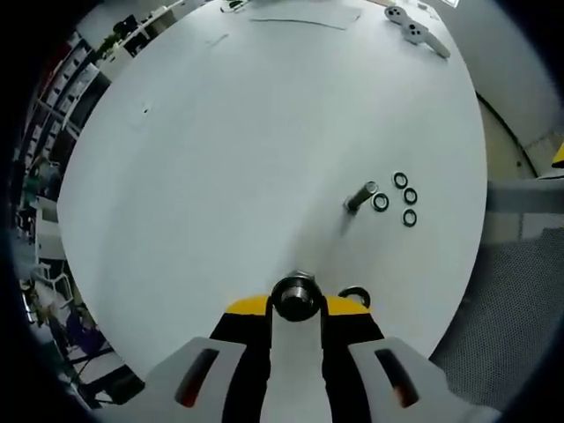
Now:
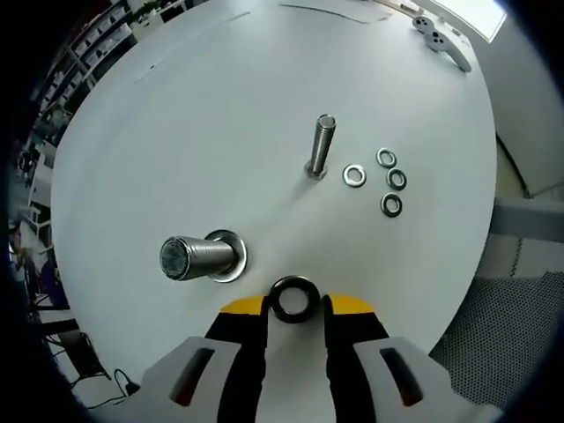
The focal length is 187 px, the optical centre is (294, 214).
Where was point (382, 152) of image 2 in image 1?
[395, 176]
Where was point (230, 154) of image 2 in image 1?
[278, 203]
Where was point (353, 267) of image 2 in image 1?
[390, 269]
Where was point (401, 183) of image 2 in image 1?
[413, 198]
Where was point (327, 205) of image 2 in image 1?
[365, 230]
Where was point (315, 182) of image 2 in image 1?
[354, 215]
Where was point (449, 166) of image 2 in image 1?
[447, 169]
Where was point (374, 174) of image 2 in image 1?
[392, 195]
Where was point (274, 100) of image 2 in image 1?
[299, 142]
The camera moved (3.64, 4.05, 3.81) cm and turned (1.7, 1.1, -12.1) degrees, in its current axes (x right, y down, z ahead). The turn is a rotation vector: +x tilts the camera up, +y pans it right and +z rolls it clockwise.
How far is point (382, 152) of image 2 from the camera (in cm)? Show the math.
In image 1: (395, 176)
Lens distortion: too large to triangulate
Depth by eye ≈ 14.2 cm
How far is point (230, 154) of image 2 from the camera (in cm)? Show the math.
In image 1: (278, 203)
Lens distortion: too large to triangulate
Depth by eye ≈ 14.4 cm
